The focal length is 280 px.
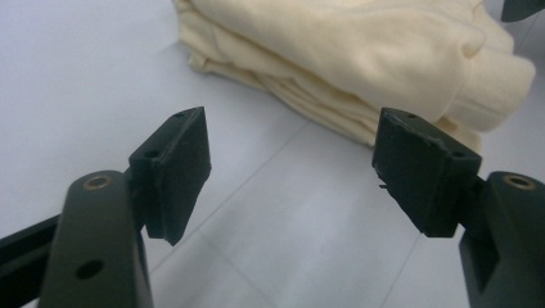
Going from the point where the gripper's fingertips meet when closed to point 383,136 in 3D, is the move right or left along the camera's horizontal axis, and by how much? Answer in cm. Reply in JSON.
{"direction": "right", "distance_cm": 3.7}

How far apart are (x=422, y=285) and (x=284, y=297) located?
0.074m

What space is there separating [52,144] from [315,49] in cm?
15.2

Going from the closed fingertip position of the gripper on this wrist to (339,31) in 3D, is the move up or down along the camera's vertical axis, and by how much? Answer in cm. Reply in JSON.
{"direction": "up", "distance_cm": 6.0}

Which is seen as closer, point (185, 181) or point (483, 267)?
point (483, 267)

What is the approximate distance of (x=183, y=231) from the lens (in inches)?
3.46

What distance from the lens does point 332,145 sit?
18.0cm

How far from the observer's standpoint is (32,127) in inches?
6.00

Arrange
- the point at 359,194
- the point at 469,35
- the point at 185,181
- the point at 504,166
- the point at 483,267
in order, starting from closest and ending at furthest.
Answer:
1. the point at 483,267
2. the point at 185,181
3. the point at 469,35
4. the point at 359,194
5. the point at 504,166

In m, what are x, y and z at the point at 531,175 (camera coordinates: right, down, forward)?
(0.182, 0.015, 0.195)

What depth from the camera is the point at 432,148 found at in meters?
0.081

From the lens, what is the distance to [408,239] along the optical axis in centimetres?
15.7

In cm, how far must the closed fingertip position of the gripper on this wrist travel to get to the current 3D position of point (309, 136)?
7.5

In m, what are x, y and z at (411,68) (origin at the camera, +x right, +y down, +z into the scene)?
(0.070, -0.043, 0.139)

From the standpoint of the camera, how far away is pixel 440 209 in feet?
0.266

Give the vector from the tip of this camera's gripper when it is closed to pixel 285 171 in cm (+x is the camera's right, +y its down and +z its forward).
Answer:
(0.3, 1.5, 5.8)

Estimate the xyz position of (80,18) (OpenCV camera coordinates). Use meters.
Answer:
(-0.136, -0.096, 0.196)

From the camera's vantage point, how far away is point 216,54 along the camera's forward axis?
179 mm

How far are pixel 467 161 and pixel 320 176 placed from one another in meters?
0.096

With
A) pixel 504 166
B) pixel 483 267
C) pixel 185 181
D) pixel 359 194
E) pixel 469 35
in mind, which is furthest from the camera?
pixel 504 166

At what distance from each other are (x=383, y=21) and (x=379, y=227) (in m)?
0.111

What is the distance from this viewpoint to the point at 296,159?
0.171 meters

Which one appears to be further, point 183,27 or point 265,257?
point 183,27

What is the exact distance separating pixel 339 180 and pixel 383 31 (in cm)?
8.5

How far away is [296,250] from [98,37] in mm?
191

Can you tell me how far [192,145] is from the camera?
3.76 inches

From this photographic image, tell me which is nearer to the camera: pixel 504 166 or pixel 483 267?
pixel 483 267
